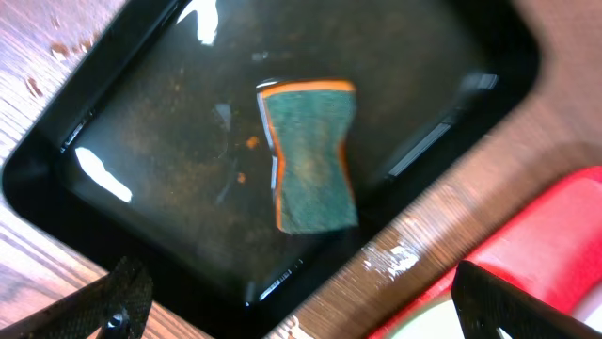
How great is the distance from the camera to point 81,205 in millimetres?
202

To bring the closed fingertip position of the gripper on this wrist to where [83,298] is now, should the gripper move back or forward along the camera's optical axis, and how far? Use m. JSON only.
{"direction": "back", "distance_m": 0.026}

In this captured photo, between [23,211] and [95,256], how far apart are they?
0.148ft

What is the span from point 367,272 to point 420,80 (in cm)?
15.2

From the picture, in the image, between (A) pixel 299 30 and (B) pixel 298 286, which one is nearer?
(A) pixel 299 30

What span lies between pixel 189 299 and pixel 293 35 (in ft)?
0.624

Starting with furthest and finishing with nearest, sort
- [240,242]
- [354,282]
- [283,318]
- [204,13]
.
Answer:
1. [354,282]
2. [240,242]
3. [283,318]
4. [204,13]

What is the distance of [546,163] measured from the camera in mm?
232

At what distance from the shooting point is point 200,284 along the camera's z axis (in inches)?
9.06

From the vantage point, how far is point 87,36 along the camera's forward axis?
0.592 ft

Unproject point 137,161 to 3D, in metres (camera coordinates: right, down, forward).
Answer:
(-0.109, -0.006, 0.202)

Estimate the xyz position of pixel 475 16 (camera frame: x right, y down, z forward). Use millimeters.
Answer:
(105, -93, 183)

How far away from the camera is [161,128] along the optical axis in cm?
19.7

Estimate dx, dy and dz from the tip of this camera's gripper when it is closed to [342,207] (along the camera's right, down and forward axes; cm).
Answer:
(2.7, -1.0, 10.0)

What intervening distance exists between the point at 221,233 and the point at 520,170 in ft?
0.758

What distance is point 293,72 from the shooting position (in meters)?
0.193

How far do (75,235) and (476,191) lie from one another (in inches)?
10.96

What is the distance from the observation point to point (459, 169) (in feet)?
0.747

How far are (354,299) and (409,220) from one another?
0.270 feet

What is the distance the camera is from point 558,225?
247 millimetres

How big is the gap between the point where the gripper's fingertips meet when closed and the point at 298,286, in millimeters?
130

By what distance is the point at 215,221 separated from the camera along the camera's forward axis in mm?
218

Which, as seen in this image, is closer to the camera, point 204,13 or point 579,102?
point 204,13

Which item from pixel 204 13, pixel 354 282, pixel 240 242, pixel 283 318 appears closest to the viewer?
pixel 204 13

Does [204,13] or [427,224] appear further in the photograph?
[427,224]

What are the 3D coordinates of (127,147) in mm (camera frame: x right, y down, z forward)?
(-114, -15, 199)

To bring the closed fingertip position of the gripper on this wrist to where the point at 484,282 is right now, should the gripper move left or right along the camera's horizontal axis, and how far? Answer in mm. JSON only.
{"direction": "right", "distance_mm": 49}
